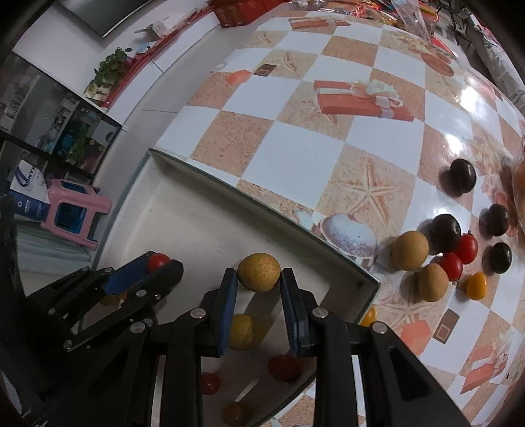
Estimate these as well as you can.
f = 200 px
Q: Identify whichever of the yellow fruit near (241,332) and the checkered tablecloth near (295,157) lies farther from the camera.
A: The checkered tablecloth.
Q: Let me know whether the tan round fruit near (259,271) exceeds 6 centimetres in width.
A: No.
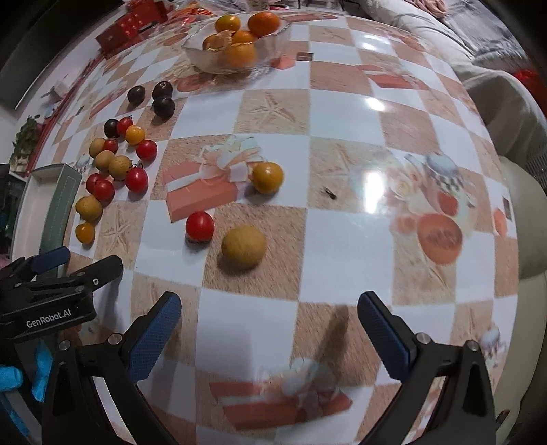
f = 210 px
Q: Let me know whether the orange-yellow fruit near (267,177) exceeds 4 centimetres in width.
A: No.
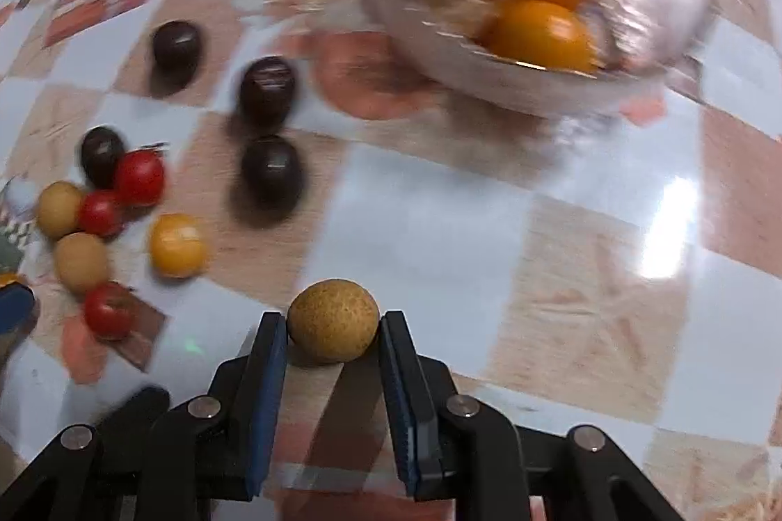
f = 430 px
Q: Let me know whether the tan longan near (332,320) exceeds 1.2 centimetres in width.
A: Yes.
